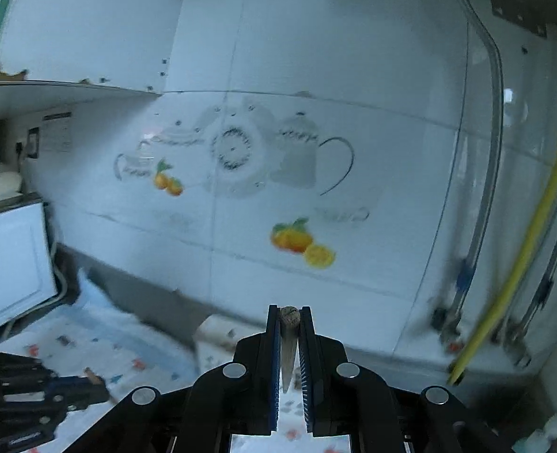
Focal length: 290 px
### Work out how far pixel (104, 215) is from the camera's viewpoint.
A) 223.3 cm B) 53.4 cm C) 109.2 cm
B) 53.4 cm

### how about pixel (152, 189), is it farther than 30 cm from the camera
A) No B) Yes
B) Yes

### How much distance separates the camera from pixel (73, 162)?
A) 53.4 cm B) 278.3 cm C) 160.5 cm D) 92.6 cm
A) 53.4 cm

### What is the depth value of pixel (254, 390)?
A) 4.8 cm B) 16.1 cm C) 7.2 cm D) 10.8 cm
C) 7.2 cm

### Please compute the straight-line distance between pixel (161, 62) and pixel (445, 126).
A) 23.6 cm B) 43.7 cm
B) 43.7 cm

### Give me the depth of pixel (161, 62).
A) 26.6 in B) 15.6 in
B) 15.6 in

